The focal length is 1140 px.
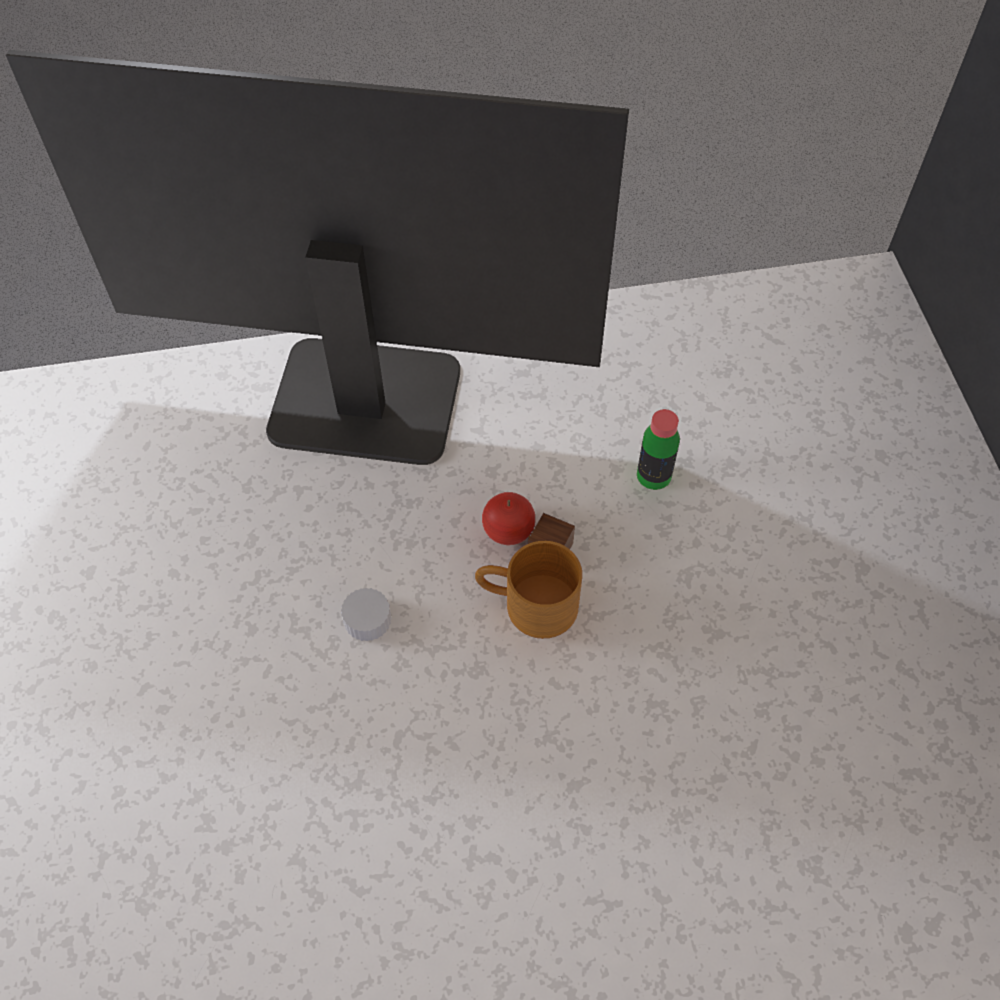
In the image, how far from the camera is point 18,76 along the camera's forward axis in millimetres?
1062

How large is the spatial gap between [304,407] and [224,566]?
22.9 centimetres

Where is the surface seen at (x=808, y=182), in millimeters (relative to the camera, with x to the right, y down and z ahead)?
(759, -781, 2815)

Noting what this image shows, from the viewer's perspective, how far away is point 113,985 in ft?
3.50

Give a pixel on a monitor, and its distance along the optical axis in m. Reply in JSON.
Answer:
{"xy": [341, 228], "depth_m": 1.168}

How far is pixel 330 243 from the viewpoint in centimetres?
118.4

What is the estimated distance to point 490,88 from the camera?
3.01 m

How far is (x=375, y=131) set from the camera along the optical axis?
1055 mm

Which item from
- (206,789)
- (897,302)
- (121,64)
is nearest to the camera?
(121,64)

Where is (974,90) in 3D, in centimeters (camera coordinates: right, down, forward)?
(53.8, -46.5, 129.9)

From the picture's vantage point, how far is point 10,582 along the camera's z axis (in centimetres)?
129.2

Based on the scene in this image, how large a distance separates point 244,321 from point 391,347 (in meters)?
0.21

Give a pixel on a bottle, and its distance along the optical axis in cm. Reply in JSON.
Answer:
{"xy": [659, 450], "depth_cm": 128.8}

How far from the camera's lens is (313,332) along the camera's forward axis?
1318 mm

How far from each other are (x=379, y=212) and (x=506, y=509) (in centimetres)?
35.0

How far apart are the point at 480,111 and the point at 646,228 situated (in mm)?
1780

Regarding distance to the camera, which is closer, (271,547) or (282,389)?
(271,547)

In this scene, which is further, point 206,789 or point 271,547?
point 271,547

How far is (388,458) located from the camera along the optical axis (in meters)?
1.37
